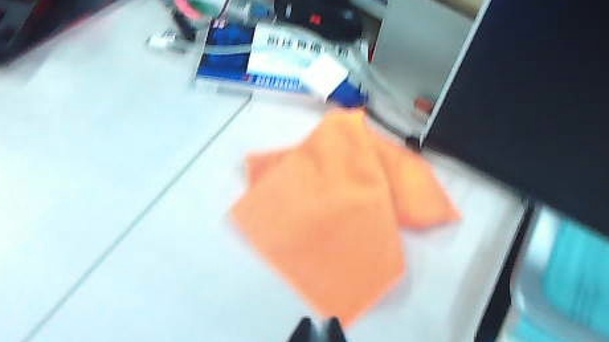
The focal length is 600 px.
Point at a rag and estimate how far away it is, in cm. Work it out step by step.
Location: (339, 219)
Opposite edges: (273, 269), (399, 143)
Apparent span = √((399 - 273)² + (269 - 143)²) = 178 px
Real span ≈ 18.7 cm
Depth = focal length · real span / apparent span = 600 · 18.7 / 178 = 63.0 cm
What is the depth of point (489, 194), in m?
0.676
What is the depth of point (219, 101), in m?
0.681
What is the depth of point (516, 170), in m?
0.438
